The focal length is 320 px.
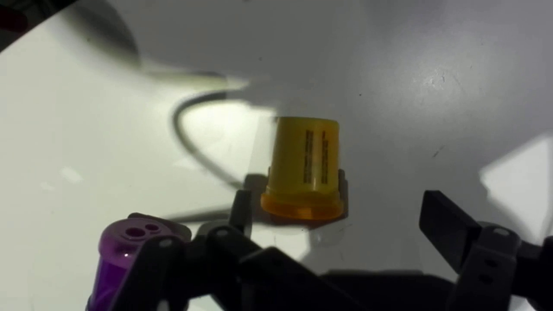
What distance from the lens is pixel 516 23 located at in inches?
8.00

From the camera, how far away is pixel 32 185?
22.4 centimetres

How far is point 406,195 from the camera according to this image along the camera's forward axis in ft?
0.75

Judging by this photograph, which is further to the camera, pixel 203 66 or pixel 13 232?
pixel 13 232

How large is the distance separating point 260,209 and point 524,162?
7.49 inches

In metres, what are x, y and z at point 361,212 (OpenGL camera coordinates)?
(0.061, -0.040, -0.231)

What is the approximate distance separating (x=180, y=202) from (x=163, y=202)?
0.042 ft

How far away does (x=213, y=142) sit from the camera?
21.9cm

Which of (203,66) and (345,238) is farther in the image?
(345,238)

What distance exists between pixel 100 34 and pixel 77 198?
0.375 feet

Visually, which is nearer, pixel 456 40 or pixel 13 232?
pixel 456 40

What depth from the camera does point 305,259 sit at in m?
0.24

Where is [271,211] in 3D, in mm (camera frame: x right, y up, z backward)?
(-3, -33, -191)

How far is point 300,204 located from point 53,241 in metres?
0.19

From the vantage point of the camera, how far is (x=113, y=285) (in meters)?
0.20

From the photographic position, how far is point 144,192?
226mm

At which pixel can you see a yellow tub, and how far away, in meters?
(308, 156), 0.183 meters

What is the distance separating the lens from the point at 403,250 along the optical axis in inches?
9.39
